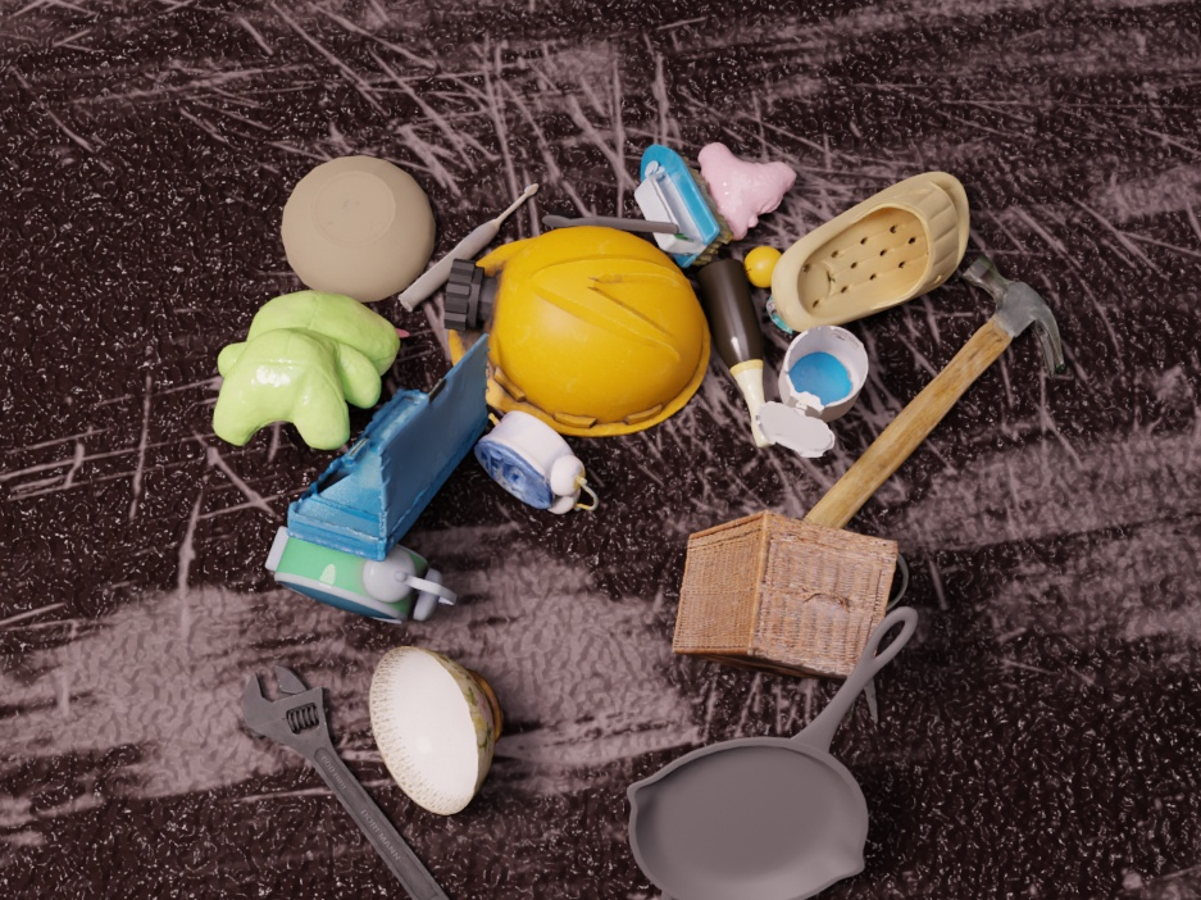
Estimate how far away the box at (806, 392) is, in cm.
106.9
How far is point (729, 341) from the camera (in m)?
1.10
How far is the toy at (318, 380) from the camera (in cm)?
105.2
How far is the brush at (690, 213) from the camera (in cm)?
113.9
